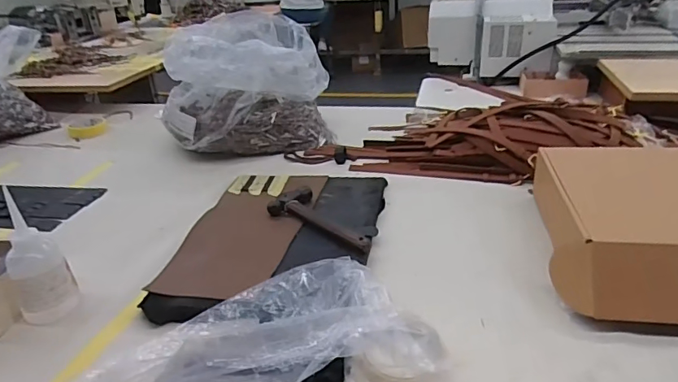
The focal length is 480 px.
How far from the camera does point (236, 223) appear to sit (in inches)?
29.18

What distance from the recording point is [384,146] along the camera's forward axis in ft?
3.237

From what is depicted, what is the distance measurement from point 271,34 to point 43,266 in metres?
0.720

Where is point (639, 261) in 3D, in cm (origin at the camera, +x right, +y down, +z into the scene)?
(32.0, 7.5, 51.4)

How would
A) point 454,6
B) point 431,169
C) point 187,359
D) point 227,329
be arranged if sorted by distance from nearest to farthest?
1. point 187,359
2. point 227,329
3. point 431,169
4. point 454,6

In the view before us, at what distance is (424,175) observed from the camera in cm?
90.0

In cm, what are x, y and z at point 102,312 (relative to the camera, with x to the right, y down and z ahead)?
(-29.1, 15.0, 59.5)

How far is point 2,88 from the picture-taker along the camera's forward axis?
3.815 feet

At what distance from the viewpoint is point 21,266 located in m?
0.560

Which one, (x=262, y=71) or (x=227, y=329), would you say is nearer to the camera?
(x=227, y=329)

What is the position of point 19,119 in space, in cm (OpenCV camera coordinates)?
(-77.5, -17.5, 117.4)

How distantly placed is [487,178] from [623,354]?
42.5 cm

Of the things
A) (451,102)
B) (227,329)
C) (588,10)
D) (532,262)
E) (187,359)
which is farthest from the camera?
(588,10)

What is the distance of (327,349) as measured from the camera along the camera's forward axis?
386 mm

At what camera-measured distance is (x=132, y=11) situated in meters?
1.835

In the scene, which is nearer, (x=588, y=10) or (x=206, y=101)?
(x=206, y=101)

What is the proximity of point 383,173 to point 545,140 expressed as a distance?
0.287 metres

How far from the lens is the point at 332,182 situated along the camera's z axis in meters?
0.851

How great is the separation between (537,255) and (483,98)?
2.696 ft

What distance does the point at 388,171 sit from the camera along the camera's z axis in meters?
0.916

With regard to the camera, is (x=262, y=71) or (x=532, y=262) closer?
(x=532, y=262)

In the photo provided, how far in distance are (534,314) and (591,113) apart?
50.5 centimetres

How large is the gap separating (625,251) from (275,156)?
2.230 ft
